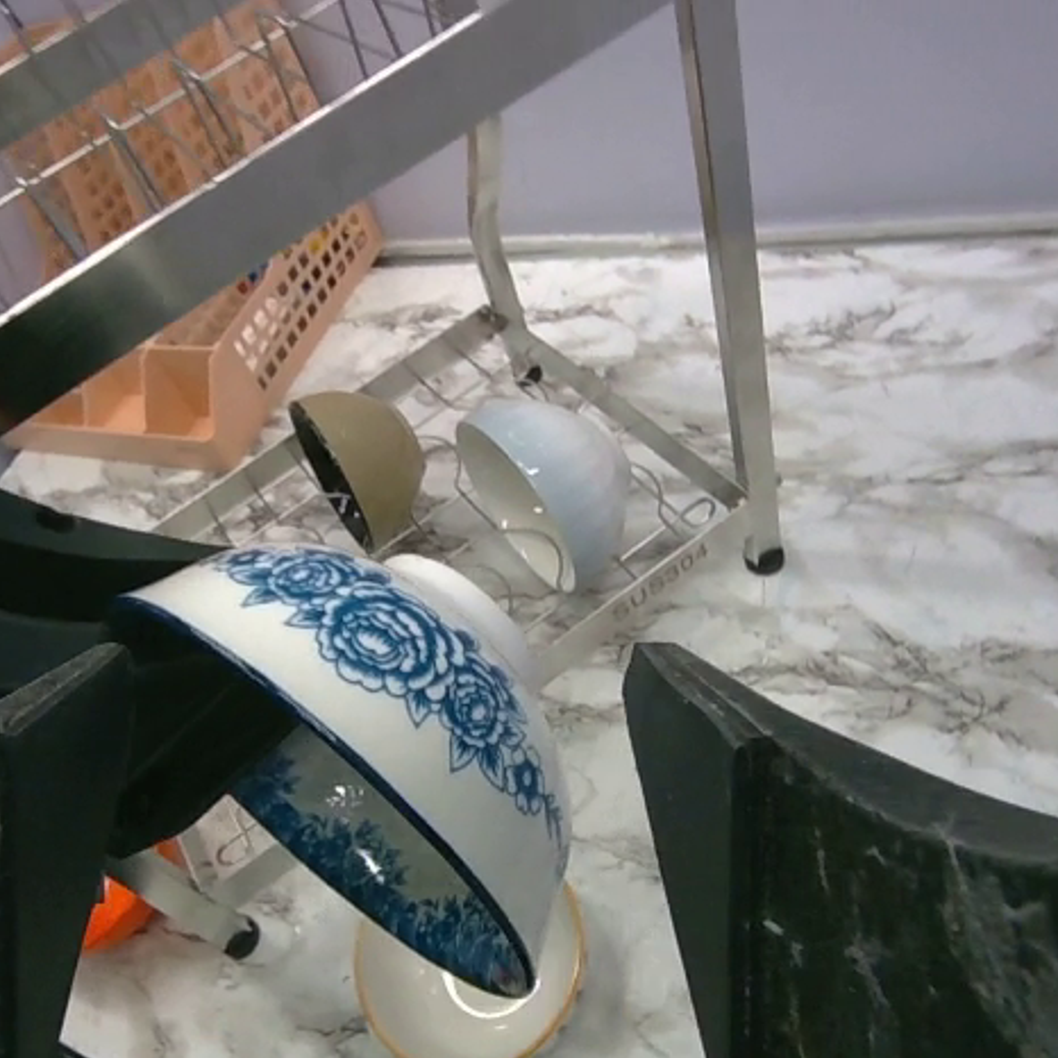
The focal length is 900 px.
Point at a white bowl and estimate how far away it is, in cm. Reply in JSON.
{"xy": [459, 1034], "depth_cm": 43.2}
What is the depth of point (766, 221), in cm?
74.1
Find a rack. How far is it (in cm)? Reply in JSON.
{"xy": [434, 64], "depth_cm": 27.5}
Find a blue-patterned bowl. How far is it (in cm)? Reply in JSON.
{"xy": [421, 795], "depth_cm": 14.2}
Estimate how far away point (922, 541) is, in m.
0.518
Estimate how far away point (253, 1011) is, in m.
0.484
